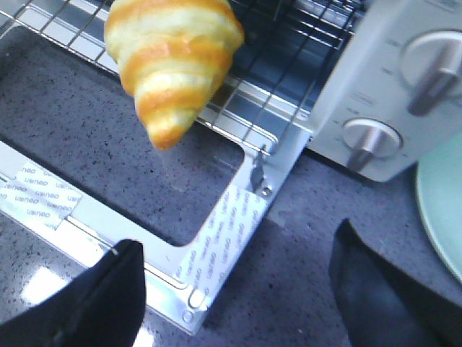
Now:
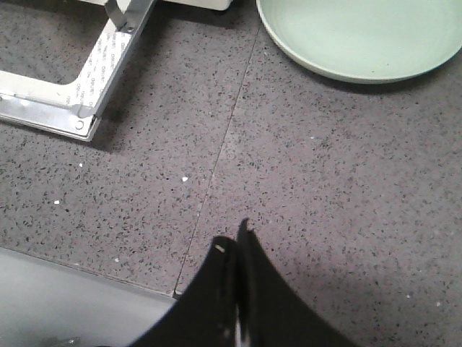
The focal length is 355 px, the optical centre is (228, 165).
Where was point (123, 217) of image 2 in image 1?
out of view
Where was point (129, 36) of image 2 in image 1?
[264, 203]
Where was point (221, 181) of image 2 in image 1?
out of view
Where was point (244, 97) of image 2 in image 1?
hidden
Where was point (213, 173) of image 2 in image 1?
out of view
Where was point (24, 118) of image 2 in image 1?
hidden
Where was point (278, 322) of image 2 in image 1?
on the gripper
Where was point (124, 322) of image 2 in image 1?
out of view
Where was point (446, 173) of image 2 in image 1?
out of view
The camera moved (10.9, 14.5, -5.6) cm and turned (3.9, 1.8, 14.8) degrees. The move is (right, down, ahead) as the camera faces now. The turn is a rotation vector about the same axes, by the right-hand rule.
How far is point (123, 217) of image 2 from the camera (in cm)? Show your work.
In image 1: out of view, so can't triangulate
Estimated depth ≈ 27.9 cm
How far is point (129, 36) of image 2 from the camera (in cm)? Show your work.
In image 1: (264, 203)
Lens distortion: small
Without the rotation = (264, 203) rotated by (-3.9, -1.8, -14.8) degrees = (265, 218)
Shift in y = 218 − 36 = 182 px
Pixels from centre = 218 − 165 = 53 px
Depth = (focal length × move down − pixels from centre × move ahead) / shift = (355 × 14.5 − 53 × (-5.6)) / 182 = (5147.5 − (-296.8)) / 182 = 5444.3 / 182 = 29.9 cm
